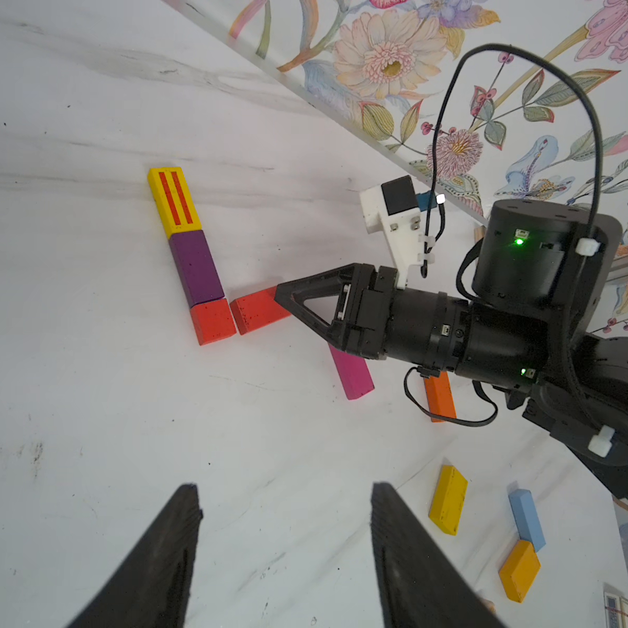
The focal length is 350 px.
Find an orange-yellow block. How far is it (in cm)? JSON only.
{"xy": [519, 570], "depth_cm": 40.3}
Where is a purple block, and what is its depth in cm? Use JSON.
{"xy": [188, 243], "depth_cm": 29.9}
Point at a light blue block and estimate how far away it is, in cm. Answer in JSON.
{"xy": [523, 504], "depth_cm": 44.1}
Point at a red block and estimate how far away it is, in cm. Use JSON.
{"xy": [257, 310], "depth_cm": 31.6}
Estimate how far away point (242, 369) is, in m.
0.309
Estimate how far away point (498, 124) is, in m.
0.520
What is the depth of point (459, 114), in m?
0.511
